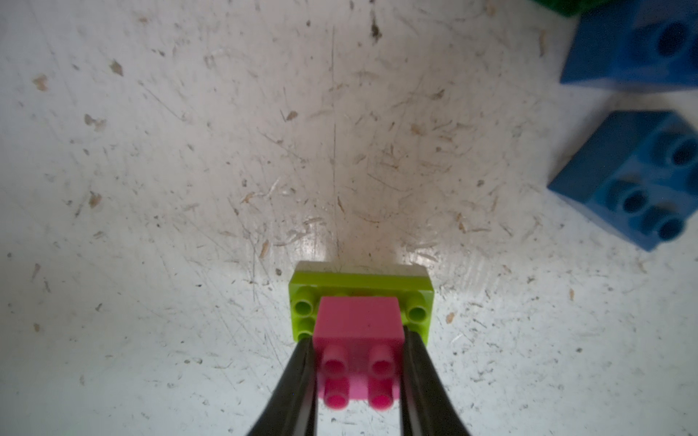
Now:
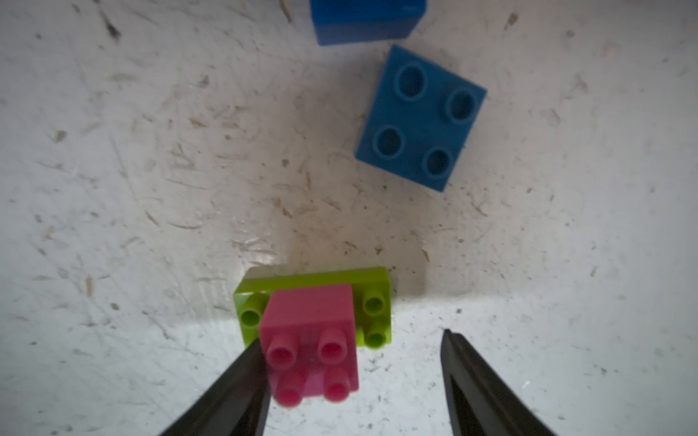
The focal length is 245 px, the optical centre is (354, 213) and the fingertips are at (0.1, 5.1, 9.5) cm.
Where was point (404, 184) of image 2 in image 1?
[581, 227]
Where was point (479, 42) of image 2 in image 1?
out of view
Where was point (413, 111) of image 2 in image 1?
[668, 178]
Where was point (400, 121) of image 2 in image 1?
[651, 185]
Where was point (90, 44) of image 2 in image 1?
[351, 39]
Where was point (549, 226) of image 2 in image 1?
out of view
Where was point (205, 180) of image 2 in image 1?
[401, 182]
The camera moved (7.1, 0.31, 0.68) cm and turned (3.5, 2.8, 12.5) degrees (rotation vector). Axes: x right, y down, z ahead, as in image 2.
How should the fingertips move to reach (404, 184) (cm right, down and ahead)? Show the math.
In image 1: (581, 227)
Lens distortion: small
Without the rotation = (581, 227) rotated by (-3.5, -2.8, -12.5) degrees = (559, 195)
Parallax in x = 559 - 404 = 155 px
Pixels from centre = 559 - 354 = 205 px
Depth = (focal length × move right - pixels from centre × move ahead) / parallax = (245 × 7.1 - 205 × 0.68) / 155 = (1739.5 - 139.4) / 155 = 1600.1 / 155 = 10.3 cm
Right of the camera = (x - centre x) × depth / focal length = (404 - 354) × 10.3 / 245 = 2.1 cm
Down from the camera = (y - centre y) × depth / focal length = (184 - 213) × 10.3 / 245 = -1.2 cm
From the fingertips = (right, down, depth) - fingertips = (2.1, -1.2, 10.3) - (0.1, 5.1, 9.5) = (2.0, -6.3, 0.8) cm
Would closing now pinch that exact spot? no
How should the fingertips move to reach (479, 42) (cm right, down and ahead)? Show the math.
In image 1: out of view, so can't triangulate
Depth ≈ 9.1 cm
Right of the camera ≈ 4.7 cm
Down from the camera ≈ -5.9 cm
From the fingertips = (right, down, depth) - fingertips = (4.7, -5.9, 9.1) - (0.1, 5.1, 9.5) = (4.6, -11.0, -0.4) cm
Would closing now pinch that exact spot? no
